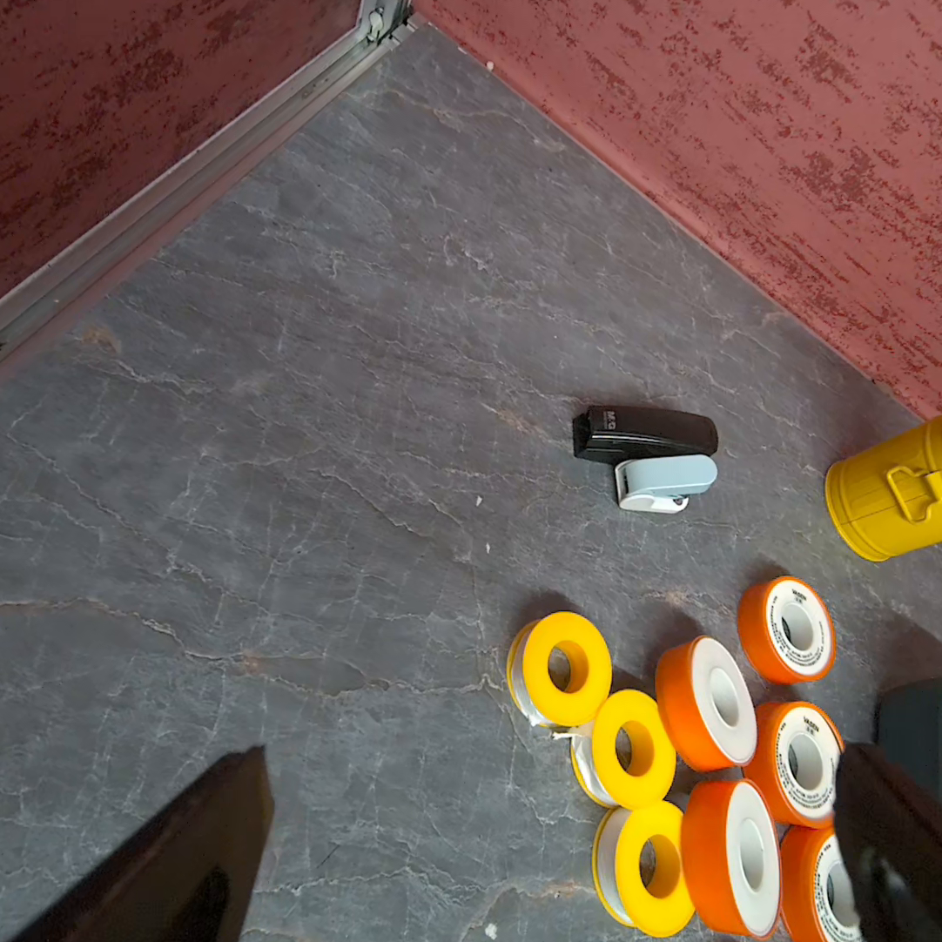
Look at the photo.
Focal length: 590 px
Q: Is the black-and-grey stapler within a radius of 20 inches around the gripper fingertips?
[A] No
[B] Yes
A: B
